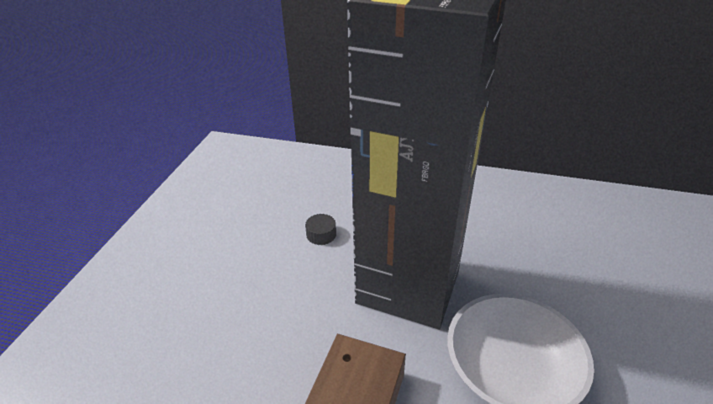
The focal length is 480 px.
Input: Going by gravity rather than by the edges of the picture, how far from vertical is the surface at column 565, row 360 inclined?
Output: 45 deg.
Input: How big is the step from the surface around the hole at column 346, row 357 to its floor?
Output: 0.5 centimetres.
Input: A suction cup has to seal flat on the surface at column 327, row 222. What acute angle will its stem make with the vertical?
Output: 0 deg.
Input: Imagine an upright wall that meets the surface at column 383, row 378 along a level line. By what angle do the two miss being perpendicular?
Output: 0 deg.
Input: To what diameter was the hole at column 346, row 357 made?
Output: 0.5 centimetres.
